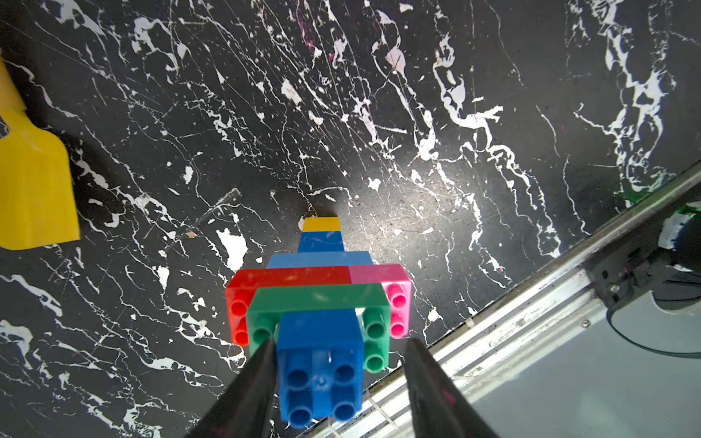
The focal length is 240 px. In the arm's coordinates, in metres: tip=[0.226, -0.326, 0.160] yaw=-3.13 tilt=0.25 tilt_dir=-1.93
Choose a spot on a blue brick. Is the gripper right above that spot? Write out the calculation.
Blue brick: at (320, 384)
Spot straight below the gripper: (342, 352)
Error right in the picture ≈ -0.009 m
Error up in the picture ≈ -0.003 m
Picture right, in the arm's axes = (cos(yaw), sin(yaw)) = (cos(-3.13), sin(-3.13)) = (-1.000, -0.012)
Picture up, in the arm's axes = (-sin(yaw), cos(yaw)) = (0.012, -1.000)
Move = error right · picture right + error up · picture up = -0.009 · (-1.000, -0.012) + (-0.003) · (0.012, -1.000) = (0.009, 0.003) m
New position = tip + move = (0.226, -0.326) + (0.009, 0.003) = (0.235, -0.323) m
Distance to move = √(0.009² + 0.003²) = 0.009 m
Lined up (within 0.02 m)? 0.009 < 0.02, so yes
